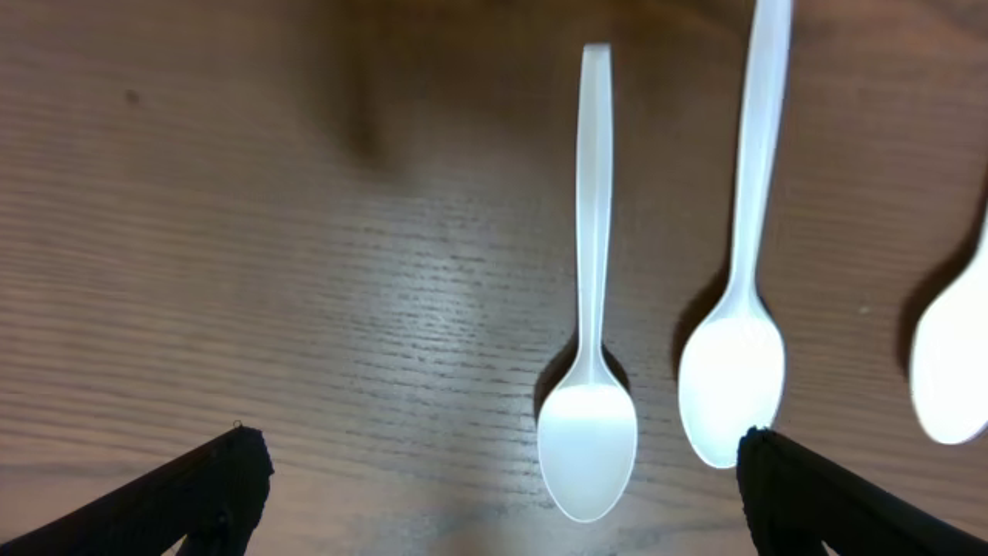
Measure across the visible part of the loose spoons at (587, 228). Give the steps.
Real size: about 16.9 cm
Edge pixels: (587, 45), (587, 522)
Apparent size = 522 - 45 = 477 px
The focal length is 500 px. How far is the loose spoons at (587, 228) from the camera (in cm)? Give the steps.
Distance from the camera = focal length * real size / apparent size = 500 * 16.9 / 477 = 17.7 cm
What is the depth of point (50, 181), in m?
0.164
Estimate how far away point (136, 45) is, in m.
0.150
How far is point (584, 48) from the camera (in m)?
0.149
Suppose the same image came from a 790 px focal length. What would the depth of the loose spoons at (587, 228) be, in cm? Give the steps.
Distance from the camera = focal length * real size / apparent size = 790 * 16.9 / 477 = 28.0 cm
